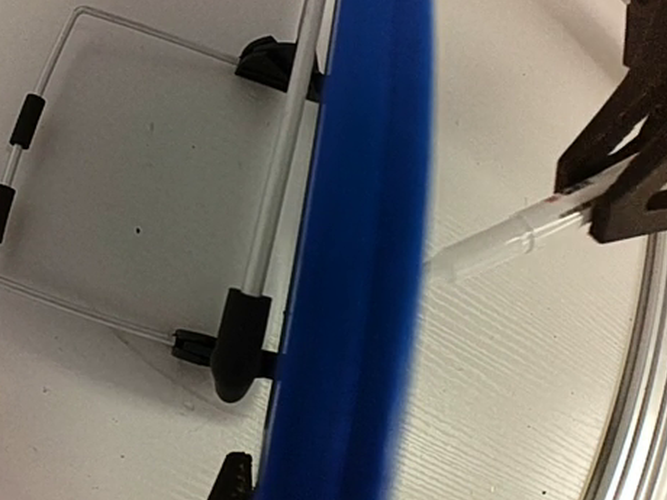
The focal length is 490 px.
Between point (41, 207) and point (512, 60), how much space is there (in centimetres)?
35.1

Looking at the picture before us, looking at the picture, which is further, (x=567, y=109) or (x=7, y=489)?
(x=567, y=109)

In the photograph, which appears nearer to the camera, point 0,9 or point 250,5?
point 0,9

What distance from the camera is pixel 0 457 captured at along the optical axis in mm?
179

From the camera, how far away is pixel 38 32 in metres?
0.224

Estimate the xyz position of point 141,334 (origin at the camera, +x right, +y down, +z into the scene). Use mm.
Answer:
(-90, 41, 218)

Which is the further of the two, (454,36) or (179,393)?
(454,36)

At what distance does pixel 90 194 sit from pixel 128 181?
0.067 feet

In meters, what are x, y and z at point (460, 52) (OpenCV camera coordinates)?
(0.097, -0.143, 0.338)

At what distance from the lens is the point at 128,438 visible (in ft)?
0.676

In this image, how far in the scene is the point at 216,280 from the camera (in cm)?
23.8

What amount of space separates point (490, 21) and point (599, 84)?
13.6cm

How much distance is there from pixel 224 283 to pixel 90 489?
122 millimetres

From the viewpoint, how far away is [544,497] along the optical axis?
288 mm

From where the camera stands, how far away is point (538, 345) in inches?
12.13

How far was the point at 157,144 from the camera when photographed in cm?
24.0

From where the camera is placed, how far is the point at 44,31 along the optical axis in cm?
22.5

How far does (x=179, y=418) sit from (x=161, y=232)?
0.091 meters

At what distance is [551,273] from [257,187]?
0.211 meters

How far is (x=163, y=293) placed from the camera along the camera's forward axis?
22.6 cm

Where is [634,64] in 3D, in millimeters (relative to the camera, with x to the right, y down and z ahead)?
(92, -53, 123)

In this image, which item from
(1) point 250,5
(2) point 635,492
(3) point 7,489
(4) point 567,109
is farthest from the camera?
(4) point 567,109

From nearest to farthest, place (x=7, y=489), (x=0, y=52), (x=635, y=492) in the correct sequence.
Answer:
(x=7, y=489) < (x=0, y=52) < (x=635, y=492)
